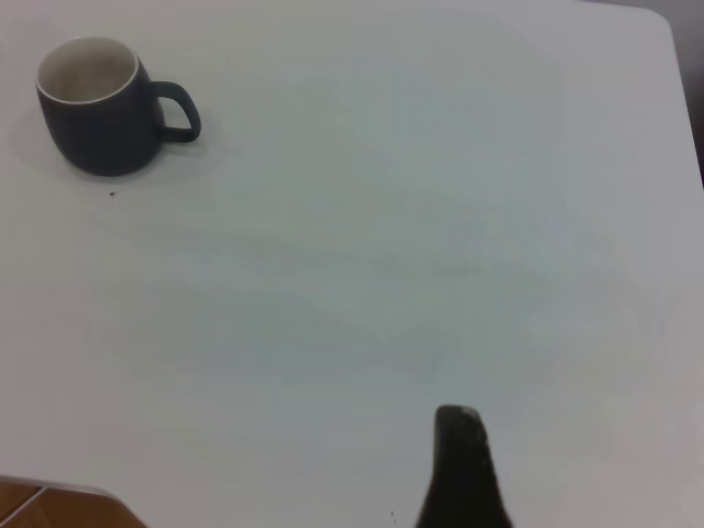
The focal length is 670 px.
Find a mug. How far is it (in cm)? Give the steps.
Location: (99, 98)
Edges: (50, 132), (150, 81)
Size in the image = √((150 − 50)² + (132 − 81)²) = 112 px
Physical size ≈ 9.3 cm
Distance from the camera = focal length × physical size ÷ size in the image = 670 × 9.3 ÷ 112 = 55.6 cm
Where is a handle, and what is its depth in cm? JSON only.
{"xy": [162, 88], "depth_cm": 54.6}
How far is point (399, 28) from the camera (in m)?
0.69
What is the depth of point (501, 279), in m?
0.54
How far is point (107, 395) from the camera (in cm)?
48.4
